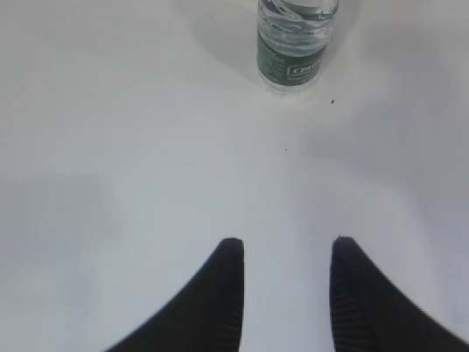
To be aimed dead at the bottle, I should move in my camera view up.
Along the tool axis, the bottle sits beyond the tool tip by 22.3 centimeters.
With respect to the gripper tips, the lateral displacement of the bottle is 0.9 centimeters right.
